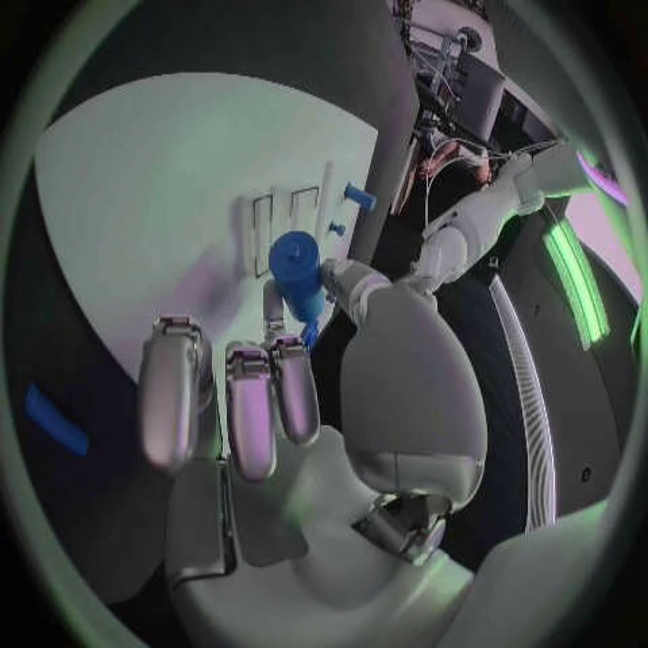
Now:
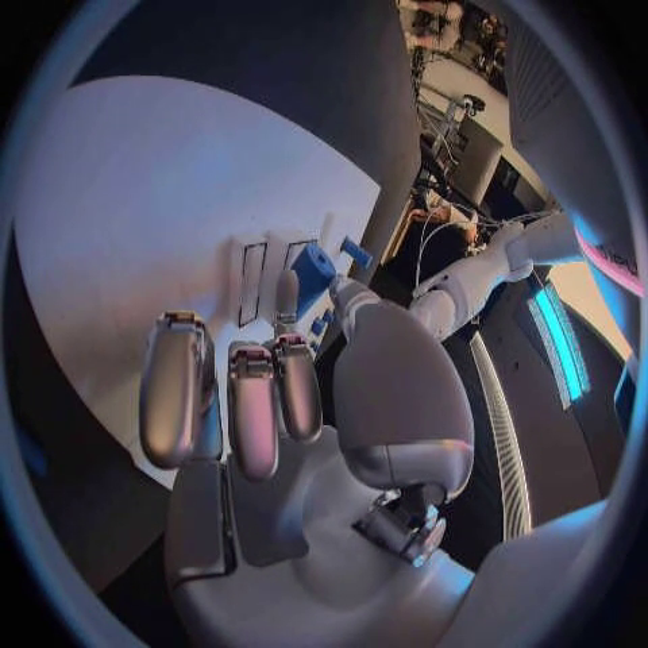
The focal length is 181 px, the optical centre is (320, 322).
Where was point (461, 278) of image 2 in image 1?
[471, 214]
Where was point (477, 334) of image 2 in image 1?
[496, 277]
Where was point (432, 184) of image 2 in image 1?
[434, 122]
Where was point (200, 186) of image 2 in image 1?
[206, 156]
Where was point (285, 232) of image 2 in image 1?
[287, 184]
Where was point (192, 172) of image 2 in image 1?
[197, 145]
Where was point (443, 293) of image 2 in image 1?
[453, 230]
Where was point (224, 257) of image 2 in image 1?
[235, 215]
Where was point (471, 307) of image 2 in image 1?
[484, 243]
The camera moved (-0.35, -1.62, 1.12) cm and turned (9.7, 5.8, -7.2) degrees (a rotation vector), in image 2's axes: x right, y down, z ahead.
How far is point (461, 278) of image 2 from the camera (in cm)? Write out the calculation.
Match in image 1: (471, 214)
Lens distortion: too large to triangulate
Depth ~ 31.6 cm
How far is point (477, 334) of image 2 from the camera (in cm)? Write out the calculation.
Match in image 1: (496, 277)
Lens distortion: too large to triangulate
Depth ~ 251.3 cm
